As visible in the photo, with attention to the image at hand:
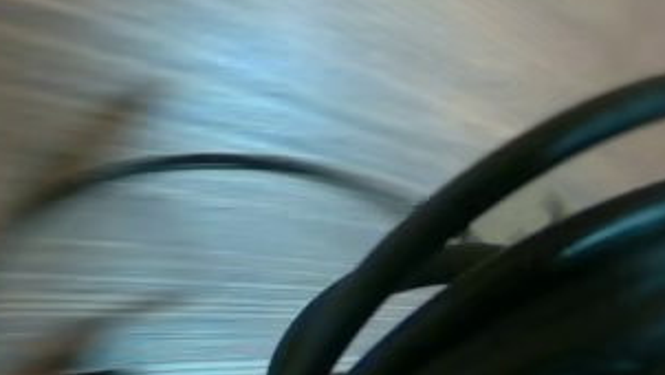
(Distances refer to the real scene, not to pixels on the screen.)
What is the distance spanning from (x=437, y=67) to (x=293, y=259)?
70mm

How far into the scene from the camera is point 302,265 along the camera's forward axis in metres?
0.20

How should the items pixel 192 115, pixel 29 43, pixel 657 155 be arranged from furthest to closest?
1. pixel 657 155
2. pixel 192 115
3. pixel 29 43

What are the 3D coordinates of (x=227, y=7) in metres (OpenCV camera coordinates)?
(-0.023, -0.040, 0.156)

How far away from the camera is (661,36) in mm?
299

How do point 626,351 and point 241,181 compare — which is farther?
point 241,181

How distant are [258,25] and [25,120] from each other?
57mm

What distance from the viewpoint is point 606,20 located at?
0.27 metres

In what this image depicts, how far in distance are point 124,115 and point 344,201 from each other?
0.08 meters

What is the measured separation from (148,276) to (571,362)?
0.12 metres

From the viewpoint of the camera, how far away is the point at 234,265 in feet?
0.61

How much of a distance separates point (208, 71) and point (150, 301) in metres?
0.06

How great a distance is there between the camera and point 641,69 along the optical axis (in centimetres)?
29.8

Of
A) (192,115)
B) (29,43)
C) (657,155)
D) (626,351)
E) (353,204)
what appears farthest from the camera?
(657,155)

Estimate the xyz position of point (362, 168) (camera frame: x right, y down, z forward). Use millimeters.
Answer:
(8, -5, 206)

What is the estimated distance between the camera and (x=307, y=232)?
0.657 ft

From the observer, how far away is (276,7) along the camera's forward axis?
16.5 cm

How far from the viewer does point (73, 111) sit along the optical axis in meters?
0.14

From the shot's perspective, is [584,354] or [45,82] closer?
[584,354]

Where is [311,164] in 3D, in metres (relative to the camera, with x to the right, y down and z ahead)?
(-0.006, -0.006, 0.192)

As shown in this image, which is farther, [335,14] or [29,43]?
[335,14]

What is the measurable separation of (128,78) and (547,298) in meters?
0.10

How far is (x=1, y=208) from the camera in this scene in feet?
0.45
